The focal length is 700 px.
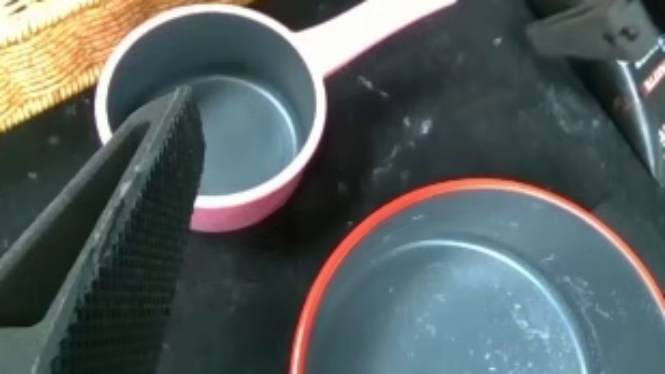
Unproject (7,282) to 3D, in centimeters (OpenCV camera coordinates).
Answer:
(-3.8, 1.1, 8.8)

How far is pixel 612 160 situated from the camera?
1.144 ft

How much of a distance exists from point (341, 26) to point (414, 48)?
0.246ft

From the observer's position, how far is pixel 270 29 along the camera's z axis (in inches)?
11.39

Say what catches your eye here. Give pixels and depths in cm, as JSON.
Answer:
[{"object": "red-rimmed pot", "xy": [491, 353], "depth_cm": 31.2}]

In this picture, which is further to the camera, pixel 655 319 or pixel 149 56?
pixel 149 56

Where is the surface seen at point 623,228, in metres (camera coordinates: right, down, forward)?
(0.118, 0.017, 0.274)

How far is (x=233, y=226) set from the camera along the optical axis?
0.994 ft

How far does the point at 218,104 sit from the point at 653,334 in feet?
0.701

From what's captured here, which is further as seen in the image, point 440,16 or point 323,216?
point 440,16

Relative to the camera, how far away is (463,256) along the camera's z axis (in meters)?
0.320

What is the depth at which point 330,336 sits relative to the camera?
12.00 inches

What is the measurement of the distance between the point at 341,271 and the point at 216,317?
0.221 ft

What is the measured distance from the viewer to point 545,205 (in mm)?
273

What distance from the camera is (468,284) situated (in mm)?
319

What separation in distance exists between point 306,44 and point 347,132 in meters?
0.060

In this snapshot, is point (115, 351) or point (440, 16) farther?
point (440, 16)

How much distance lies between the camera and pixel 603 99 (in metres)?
0.353
